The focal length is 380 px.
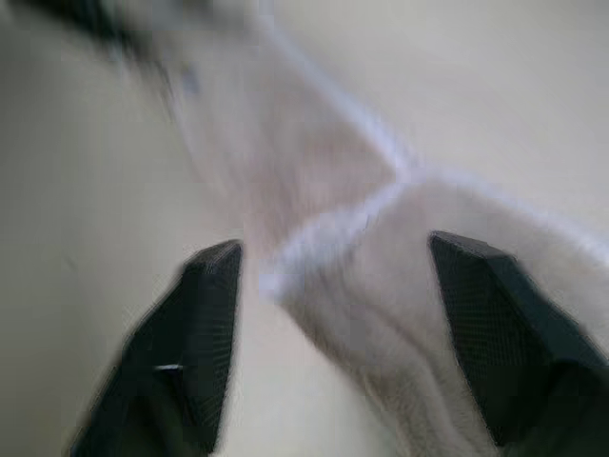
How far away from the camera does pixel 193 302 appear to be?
0.07 m

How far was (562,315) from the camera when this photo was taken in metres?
0.07

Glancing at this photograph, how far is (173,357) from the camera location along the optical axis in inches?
2.36

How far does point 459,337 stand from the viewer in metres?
0.09

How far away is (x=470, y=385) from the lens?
79 millimetres

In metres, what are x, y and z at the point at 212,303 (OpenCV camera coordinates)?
(-0.017, 0.015, 0.074)

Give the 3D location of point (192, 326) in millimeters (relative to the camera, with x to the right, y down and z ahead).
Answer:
(-19, 17, 65)

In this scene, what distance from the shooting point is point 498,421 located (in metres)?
0.07

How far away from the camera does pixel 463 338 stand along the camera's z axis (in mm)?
83

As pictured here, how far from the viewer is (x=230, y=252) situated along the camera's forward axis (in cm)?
9.3

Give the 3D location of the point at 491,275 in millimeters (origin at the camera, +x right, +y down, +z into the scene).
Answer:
(37, 9, 72)

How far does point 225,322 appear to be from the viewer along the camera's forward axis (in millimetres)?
82
